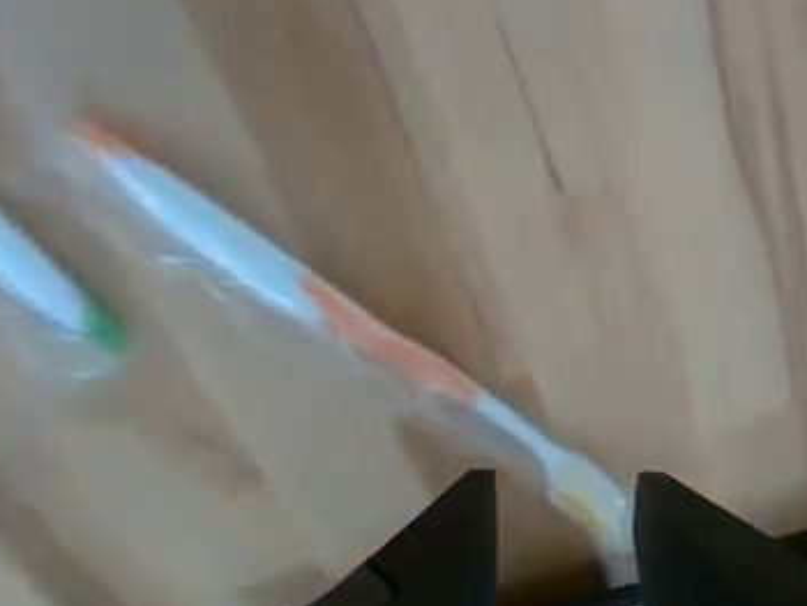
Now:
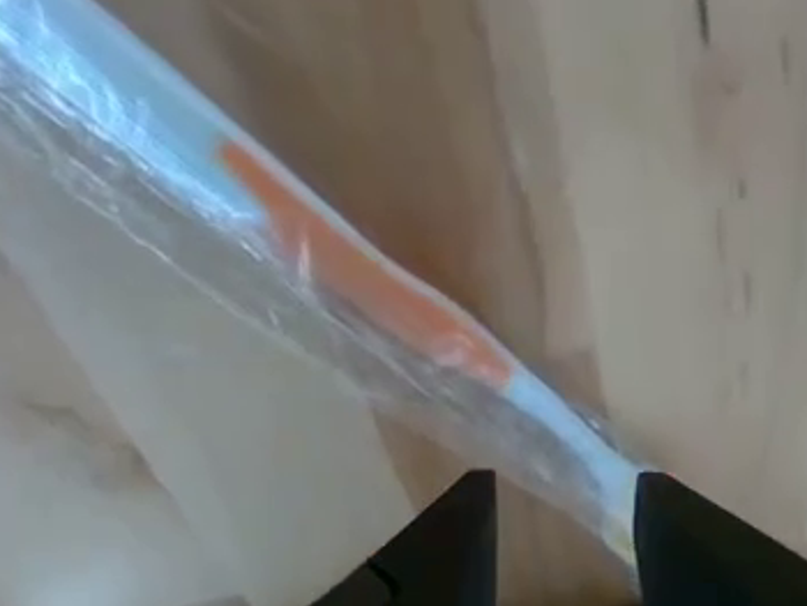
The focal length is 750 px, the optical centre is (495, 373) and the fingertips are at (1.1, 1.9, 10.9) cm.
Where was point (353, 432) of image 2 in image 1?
[382, 439]
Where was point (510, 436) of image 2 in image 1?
[483, 436]
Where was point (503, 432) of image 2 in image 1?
[478, 433]
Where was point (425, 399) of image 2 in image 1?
[426, 416]
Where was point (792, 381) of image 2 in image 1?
[667, 387]
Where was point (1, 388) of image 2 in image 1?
[170, 425]
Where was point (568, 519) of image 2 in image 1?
[533, 493]
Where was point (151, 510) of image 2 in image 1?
[258, 502]
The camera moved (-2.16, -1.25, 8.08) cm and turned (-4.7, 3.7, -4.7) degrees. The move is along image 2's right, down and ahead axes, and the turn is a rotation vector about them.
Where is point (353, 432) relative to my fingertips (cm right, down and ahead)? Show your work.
Match in image 1: (382, 439)
Lens distortion: small
Corrected for the turn = (382, 439) rotated by (4.7, -3.7, 4.7) degrees = (330, 366)
Shift in y = 366 - 432 = -66 px
Pixels from centre = 366 - 373 = -7 px
Depth = (focal length * move down - pixels from centre * move ahead) / shift = (750 * (-1.25) - (-7) * 8.08) / (-66) = (-937.5 - (-56.56)) / (-66) = -880.94 / (-66) = 13.3 cm
Right of the camera = (x - centre x) * depth / focal length = (353 - 495) * 13.3 / 750 = -2.5 cm
Down from the camera = (y - centre y) * depth / focal length = (432 - 373) * 13.3 / 750 = 1.0 cm
From the fingertips = (right, down, depth) - fingertips = (-2.5, 1.0, 13.3) - (1.1, 1.9, 10.9) = (-3.6, -0.9, 2.4) cm
Between the fingers? no
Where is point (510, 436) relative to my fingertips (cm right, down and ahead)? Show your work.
Match in image 1: (483, 436)
Lens distortion: small
Corrected for the turn = (483, 436) rotated by (4.7, -3.7, 4.7) degrees = (432, 371)
Shift in x = 432 - 510 = -78 px
Pixels from centre = 432 - 495 = -63 px
Depth = (focal length * move right - pixels from centre * move ahead) / shift = (750 * (-2.16) - (-63) * 8.08) / (-78) = (-1620 - (-509.04)) / (-78) = -1110.96 / (-78) = 14.2 cm
Right of the camera = (x - centre x) * depth / focal length = (510 - 495) * 14.2 / 750 = 0.3 cm
Down from the camera = (y - centre y) * depth / focal length = (436 - 373) * 14.2 / 750 = 1.2 cm
From the fingertips = (right, down, depth) - fingertips = (0.3, 1.2, 14.2) - (1.1, 1.9, 10.9) = (-0.8, -0.7, 3.3) cm
Between the fingers? no
